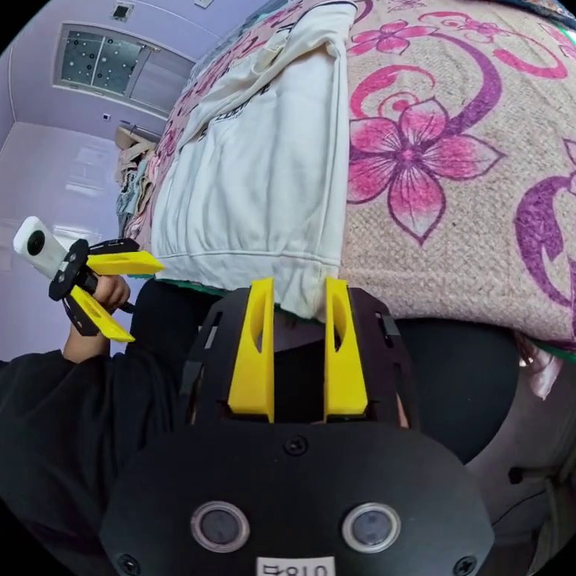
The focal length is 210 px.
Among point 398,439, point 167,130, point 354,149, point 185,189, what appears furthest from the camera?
point 167,130

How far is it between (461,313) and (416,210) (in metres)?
0.073

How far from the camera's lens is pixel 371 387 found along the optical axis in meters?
0.063

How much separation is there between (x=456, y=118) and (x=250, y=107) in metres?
0.324

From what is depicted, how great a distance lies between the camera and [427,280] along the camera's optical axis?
0.114m

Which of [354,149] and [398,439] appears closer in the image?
[398,439]

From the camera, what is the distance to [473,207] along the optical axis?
9.6 cm

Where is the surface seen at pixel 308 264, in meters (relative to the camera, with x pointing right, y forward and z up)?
(0.017, 0.172, 0.019)

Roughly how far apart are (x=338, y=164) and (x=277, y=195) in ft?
0.228

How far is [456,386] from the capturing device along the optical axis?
0.310 feet

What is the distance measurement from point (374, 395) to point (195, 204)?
1.199 ft

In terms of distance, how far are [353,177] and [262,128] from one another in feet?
0.583

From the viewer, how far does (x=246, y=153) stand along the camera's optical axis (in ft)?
0.832

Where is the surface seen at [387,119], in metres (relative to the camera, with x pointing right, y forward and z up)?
(0.082, 0.133, 0.142)

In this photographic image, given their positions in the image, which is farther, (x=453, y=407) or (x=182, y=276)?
(x=182, y=276)

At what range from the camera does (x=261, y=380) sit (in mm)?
69

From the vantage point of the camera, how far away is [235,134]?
29.1cm

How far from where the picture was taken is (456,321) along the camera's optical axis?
4.12 inches

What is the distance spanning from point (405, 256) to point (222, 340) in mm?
120

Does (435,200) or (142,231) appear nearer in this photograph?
(435,200)

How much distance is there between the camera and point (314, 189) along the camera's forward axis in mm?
173

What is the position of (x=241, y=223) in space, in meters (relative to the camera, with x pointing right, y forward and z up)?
(-0.054, 0.237, 0.074)

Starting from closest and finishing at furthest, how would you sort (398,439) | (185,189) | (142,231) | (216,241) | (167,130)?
(398,439) → (216,241) → (185,189) → (142,231) → (167,130)
